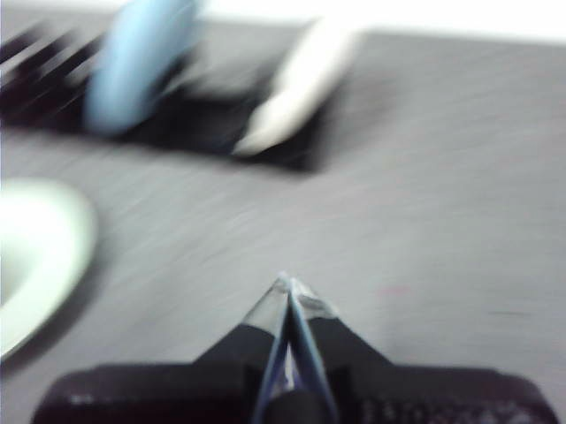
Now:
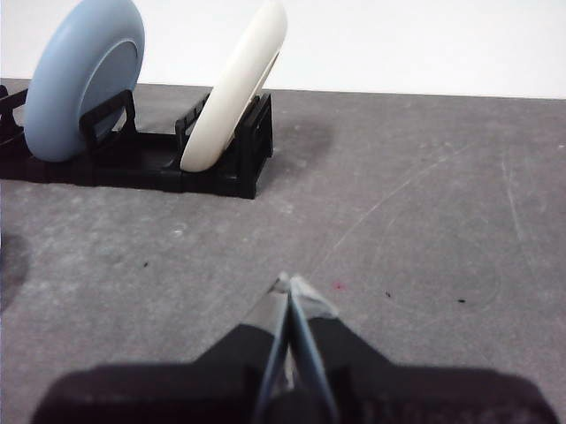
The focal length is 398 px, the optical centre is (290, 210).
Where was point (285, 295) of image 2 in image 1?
on the gripper
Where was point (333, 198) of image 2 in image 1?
[403, 178]
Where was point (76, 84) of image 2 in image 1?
[147, 54]
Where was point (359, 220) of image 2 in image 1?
[429, 208]
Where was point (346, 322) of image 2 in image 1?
[410, 329]
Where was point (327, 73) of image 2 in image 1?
[404, 7]
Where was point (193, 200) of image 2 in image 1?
[259, 172]
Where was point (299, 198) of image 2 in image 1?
[366, 176]
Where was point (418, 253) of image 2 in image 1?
[490, 255]
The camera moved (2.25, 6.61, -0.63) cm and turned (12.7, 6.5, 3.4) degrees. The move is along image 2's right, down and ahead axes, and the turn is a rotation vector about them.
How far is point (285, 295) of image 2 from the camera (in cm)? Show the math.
Match in image 1: it moves with the camera, so can't triangulate
Depth by eye ≈ 11.2 cm
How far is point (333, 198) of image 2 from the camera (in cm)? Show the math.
Match in image 1: (403, 178)
Lens distortion: small
Corrected for the turn = (403, 178) rotated by (-12.7, -6.5, -3.4) degrees = (356, 261)
Disparity in y = 261 - 198 = 63 px
Pixels from centre = 261 - 210 = 51 px
Depth = (focal length * move down - pixels from centre * move ahead) / disparity = (398 * 6.61 - 51 * (-0.63)) / 63 = (2630.78 - (-32.13)) / 63 = 2662.91 / 63 = 42.3 cm
